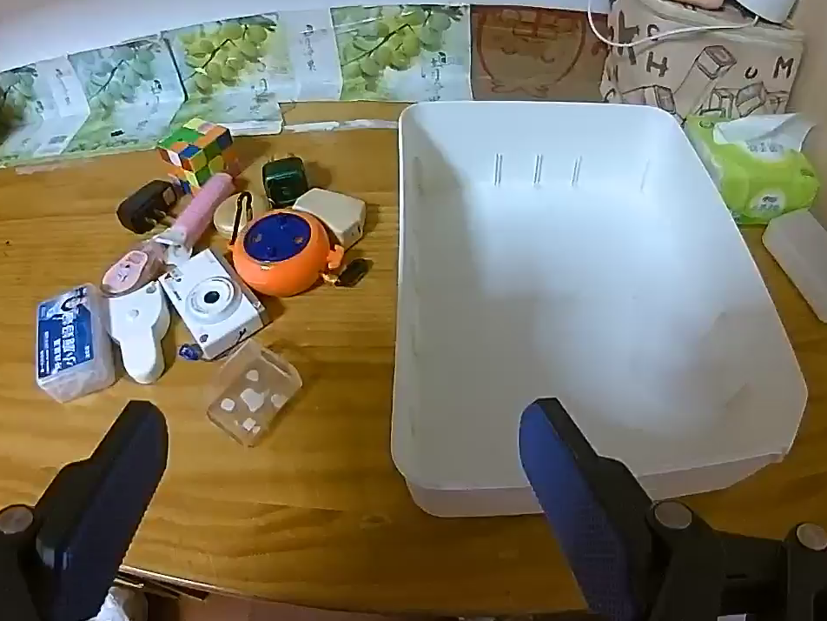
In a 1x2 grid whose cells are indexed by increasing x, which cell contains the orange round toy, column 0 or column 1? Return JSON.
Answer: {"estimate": "column 0"}
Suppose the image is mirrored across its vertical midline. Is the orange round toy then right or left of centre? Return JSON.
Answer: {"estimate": "right"}
